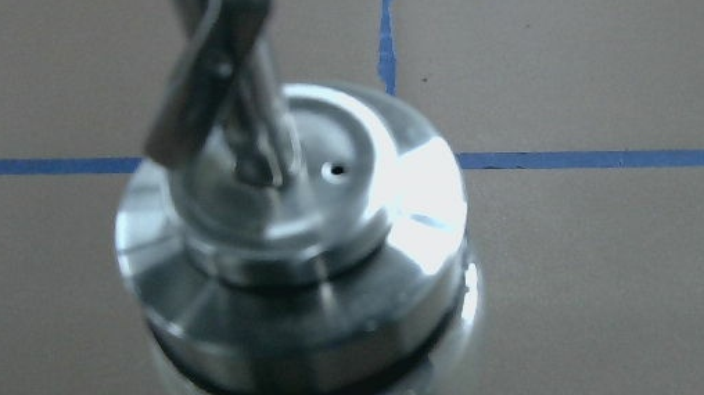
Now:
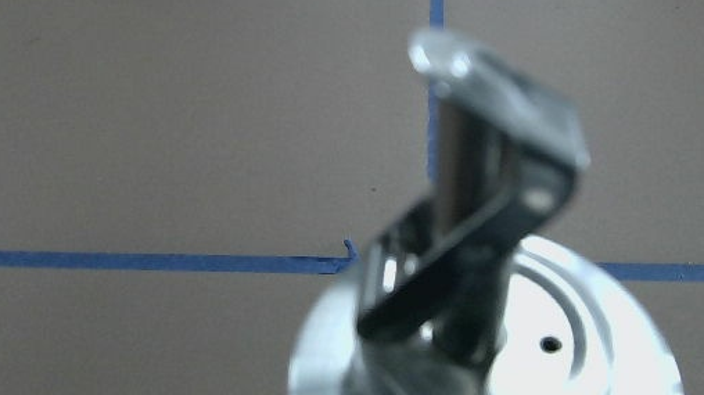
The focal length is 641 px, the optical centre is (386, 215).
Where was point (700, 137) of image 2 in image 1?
[653, 26]
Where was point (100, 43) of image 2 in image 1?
out of view
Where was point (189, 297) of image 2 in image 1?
hidden
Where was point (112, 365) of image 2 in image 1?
[70, 262]
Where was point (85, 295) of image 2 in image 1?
[42, 199]
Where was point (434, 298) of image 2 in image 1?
moved
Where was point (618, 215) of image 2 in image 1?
[564, 106]
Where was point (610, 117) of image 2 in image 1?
[564, 8]
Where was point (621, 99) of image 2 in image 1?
out of view
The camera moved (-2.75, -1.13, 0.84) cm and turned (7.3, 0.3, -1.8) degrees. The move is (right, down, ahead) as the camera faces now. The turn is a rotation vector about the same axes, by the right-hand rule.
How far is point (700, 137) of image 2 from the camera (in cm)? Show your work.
In image 1: (653, 26)
Lens distortion: small
With the camera's turn undone = (653, 26) rotated by (-7.3, -0.3, 1.8) degrees = (646, 120)
Disparity in x = 646 - 700 = -54 px
Pixels from centre = 646 - 386 = 260 px
Depth = (focal length * move right - pixels from centre * move ahead) / disparity = (641 * (-2.75) - 260 * 0.84) / (-54) = (-1762.75 - 218.4) / (-54) = -1981.15 / (-54) = 36.7 cm
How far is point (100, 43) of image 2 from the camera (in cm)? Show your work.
In image 1: out of view, so can't triangulate
Estimated depth ≈ 44.6 cm
